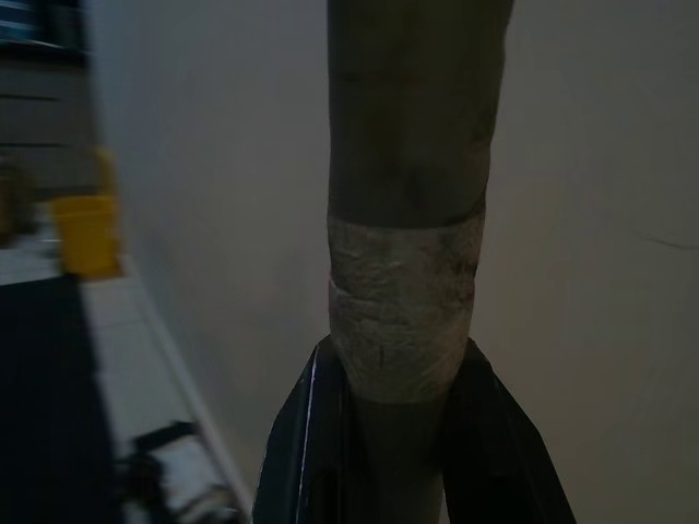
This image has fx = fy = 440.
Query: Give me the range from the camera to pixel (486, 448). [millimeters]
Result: About 65 mm.
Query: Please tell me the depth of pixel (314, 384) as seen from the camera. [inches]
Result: About 2.9 in.
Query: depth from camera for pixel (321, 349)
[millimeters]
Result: About 77 mm.
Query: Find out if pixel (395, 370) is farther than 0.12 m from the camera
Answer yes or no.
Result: No.
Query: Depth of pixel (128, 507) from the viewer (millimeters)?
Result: About 883 mm.
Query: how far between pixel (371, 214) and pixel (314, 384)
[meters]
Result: About 0.029 m.
